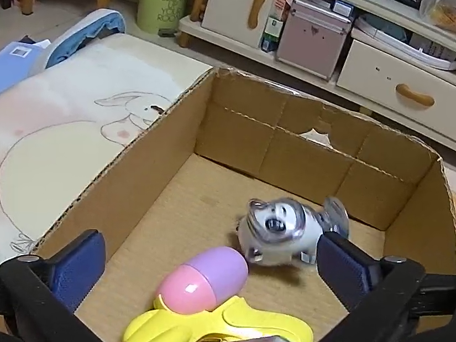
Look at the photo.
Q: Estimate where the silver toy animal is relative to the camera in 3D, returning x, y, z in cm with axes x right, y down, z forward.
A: [3.9, 5.5, 24.5]
